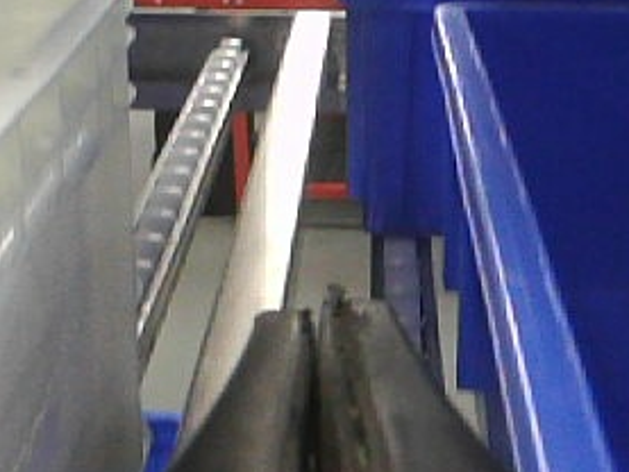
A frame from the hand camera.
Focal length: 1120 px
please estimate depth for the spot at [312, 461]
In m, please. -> About 0.107 m from the camera.
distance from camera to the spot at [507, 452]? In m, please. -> It's about 0.259 m away.
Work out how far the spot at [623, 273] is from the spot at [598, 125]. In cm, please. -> Around 9.4 cm, point to point.
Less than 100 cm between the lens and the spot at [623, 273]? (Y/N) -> Y
